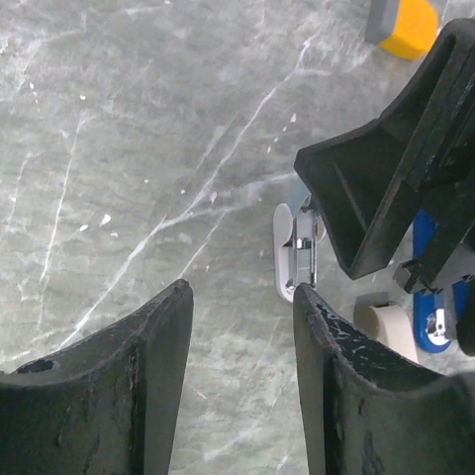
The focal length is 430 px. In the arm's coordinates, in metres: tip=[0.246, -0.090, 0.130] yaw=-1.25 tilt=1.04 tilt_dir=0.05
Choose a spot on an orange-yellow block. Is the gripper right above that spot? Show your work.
Orange-yellow block: at (401, 30)
Where the gripper would land: (165, 284)
Offset right in the picture ≈ 0.160 m
Offset up in the picture ≈ 0.188 m
Picture right, in the arm's axes = (cos(yaw), sin(yaw)) = (cos(-1.25), sin(-1.25)) = (0.315, -0.949)
Picture up, in the arm's axes = (-sin(yaw), cos(yaw)) = (0.949, 0.315)
Move = offset right × picture right + offset up × picture up = 0.160 × (0.315, -0.949) + 0.188 × (0.949, 0.315) = (0.229, -0.093) m
Goal = tip + move = (0.246, -0.090) + (0.229, -0.093) = (0.475, -0.183) m
Length of the move = √(0.229² + (-0.093)²) = 0.247 m
Lined up (within 0.02 m)? 0.247 ≥ 0.02, so no
